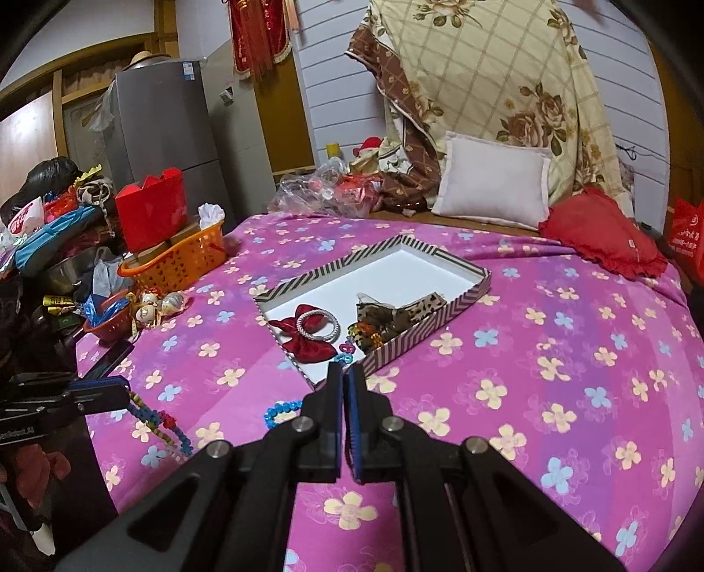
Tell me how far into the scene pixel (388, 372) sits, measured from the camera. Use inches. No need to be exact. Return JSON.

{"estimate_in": 12}

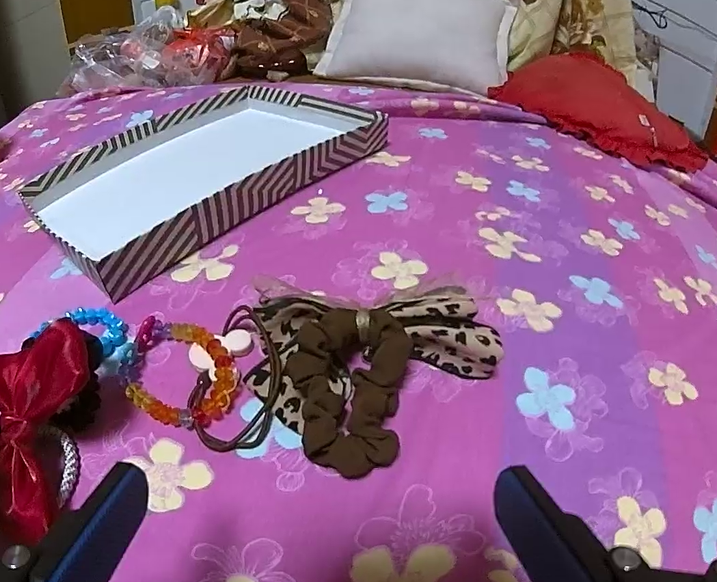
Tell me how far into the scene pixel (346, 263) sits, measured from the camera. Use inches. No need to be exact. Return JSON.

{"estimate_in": 11}

